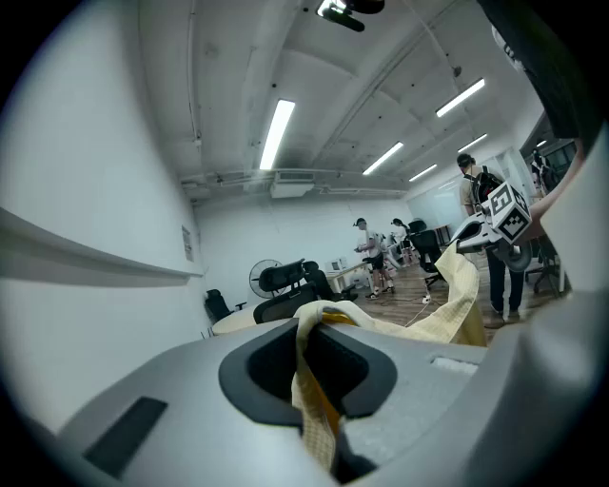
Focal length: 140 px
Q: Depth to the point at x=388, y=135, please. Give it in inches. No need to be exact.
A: 121 inches.
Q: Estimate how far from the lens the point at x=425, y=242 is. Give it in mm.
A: Roughly 1976 millimeters.
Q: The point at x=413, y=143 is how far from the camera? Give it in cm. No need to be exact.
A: 346 centimeters from the camera.
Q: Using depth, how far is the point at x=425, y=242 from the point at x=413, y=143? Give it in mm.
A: The distance is about 3901 millimeters.
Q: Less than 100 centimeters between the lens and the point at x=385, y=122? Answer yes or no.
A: no
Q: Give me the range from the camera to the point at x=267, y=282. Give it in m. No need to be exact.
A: It's roughly 0.83 meters from the lens.
